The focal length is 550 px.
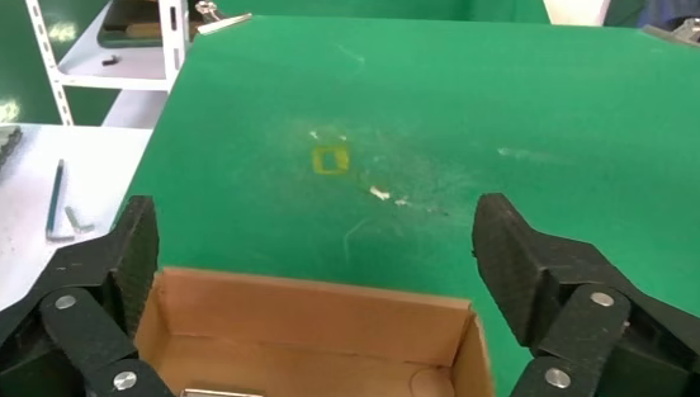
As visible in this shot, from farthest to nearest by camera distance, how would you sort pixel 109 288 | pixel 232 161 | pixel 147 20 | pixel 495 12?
pixel 147 20, pixel 495 12, pixel 232 161, pixel 109 288

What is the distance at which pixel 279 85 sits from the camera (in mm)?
575

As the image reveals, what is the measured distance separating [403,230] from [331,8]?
34.65 inches

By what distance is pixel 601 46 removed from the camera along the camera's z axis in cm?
69.8

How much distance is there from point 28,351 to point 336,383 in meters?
0.26

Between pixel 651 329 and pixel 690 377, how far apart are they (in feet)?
0.03

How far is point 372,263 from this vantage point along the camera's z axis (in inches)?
16.16

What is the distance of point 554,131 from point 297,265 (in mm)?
303

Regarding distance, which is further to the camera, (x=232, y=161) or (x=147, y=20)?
(x=147, y=20)

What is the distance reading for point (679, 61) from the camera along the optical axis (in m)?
0.68

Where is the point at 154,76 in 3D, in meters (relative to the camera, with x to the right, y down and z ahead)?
(-0.531, -0.330, 1.430)

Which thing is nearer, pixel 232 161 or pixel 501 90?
pixel 232 161

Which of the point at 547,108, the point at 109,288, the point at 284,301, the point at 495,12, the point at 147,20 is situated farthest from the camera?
the point at 147,20

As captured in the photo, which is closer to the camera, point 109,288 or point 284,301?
point 109,288

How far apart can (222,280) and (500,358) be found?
18.2 cm

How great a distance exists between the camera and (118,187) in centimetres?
57.3

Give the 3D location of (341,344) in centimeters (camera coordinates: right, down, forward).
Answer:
(-0.6, 9.0, 34.4)

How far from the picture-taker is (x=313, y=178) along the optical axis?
1.546 feet

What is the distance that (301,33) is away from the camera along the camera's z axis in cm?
66.7

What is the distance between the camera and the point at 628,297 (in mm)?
118

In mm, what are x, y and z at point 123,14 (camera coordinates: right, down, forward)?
(-718, -585, 1655)

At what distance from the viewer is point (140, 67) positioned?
57.39 inches

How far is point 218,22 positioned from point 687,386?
655 millimetres
